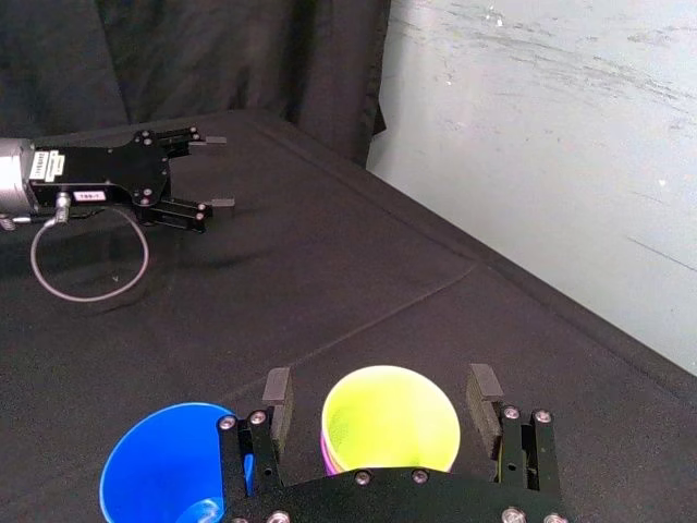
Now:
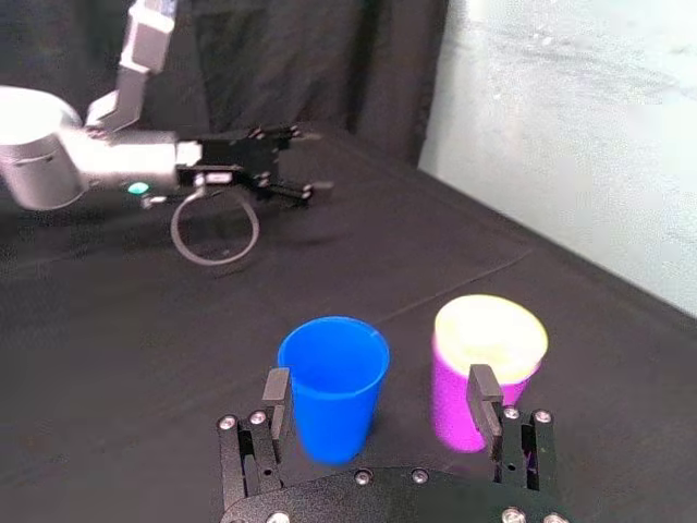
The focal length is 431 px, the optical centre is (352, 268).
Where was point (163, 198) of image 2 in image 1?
[26, 218]
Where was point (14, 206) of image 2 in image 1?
out of view
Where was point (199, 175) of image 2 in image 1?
[63, 194]
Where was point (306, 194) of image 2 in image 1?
[200, 215]
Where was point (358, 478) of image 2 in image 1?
on the gripper
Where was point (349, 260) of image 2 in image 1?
[264, 285]
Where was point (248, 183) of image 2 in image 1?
[129, 201]
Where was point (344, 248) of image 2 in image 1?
[261, 269]
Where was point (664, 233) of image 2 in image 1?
[620, 235]
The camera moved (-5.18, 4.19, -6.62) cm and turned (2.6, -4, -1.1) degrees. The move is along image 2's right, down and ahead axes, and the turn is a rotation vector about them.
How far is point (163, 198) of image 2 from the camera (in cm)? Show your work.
Same point in image 1: (26, 218)
Lens distortion: small
With the camera's turn undone = (26, 218) rotated by (-2.6, 4, 1.1) degrees = (73, 234)
Parallax in x = 73 − 163 = -90 px
Pixels from centre = 73 − 352 = -279 px
Depth = (focal length × move right − pixels from centre × move ahead) ÷ parallax = (431 × (-5.18) − (-279) × (-6.62)) ÷ (-90) = (-2232.58 − 1846.98) ÷ (-90) = -4079.56 ÷ (-90) = 45.3 cm
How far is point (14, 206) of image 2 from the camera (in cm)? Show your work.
Same point in image 1: out of view, so can't triangulate
Depth by eye ≈ 55.4 cm
